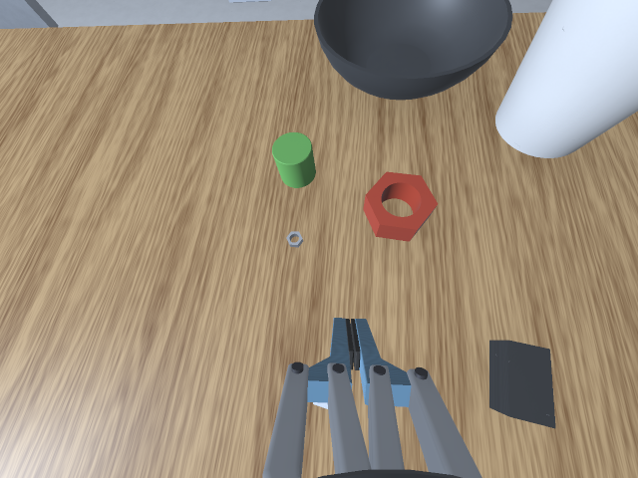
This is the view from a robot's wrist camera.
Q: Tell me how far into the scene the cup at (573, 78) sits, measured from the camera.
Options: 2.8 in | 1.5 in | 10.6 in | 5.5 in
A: 5.5 in
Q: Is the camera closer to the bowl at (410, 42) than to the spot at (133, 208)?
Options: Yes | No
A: No
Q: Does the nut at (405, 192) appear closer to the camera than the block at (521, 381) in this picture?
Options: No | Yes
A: No
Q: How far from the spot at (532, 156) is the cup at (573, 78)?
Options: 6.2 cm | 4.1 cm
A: 6.2 cm
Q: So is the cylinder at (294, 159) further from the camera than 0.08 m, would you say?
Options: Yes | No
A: Yes
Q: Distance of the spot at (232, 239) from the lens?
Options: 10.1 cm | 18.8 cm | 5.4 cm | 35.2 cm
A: 18.8 cm
